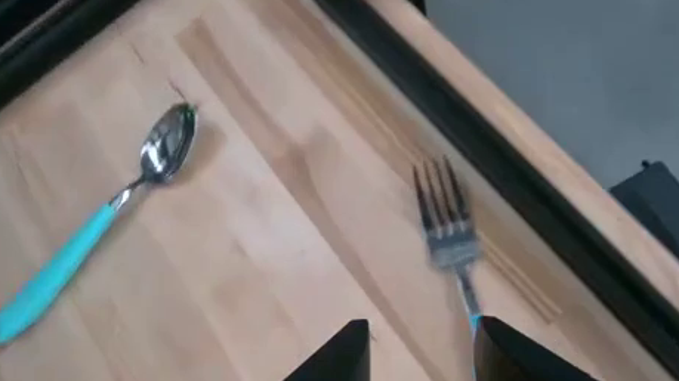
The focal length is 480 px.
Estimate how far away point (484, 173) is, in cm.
28.1
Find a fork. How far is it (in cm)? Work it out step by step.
Location: (448, 250)
Opposite edges: (432, 158), (474, 326)
Size in the image = √((474 − 432)² + (326 − 158)²) = 173 px
Physical size ≈ 10.4 cm
Depth = focal length × physical size / size in the image = 480 × 10.4 / 173 = 28.9 cm
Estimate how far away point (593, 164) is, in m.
1.149
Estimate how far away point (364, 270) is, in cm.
28.3
